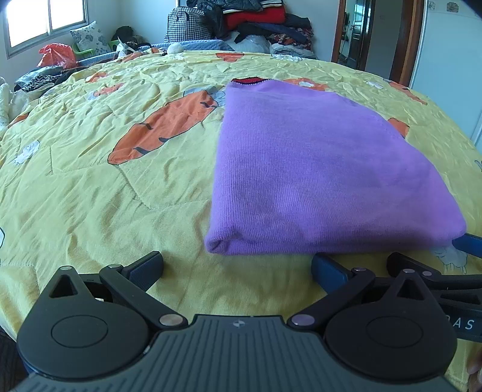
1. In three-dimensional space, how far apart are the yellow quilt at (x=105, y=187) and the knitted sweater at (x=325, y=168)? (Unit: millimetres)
201 mm.
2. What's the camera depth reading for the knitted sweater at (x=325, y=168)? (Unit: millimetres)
166 mm.
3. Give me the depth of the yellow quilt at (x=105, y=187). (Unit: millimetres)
194 mm.
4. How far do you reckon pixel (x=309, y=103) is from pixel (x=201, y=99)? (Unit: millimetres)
164 mm.
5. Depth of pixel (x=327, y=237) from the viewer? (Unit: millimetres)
133 mm.
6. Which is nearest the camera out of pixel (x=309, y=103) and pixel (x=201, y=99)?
Pixel (x=309, y=103).
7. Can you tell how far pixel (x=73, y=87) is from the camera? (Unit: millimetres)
445 mm.
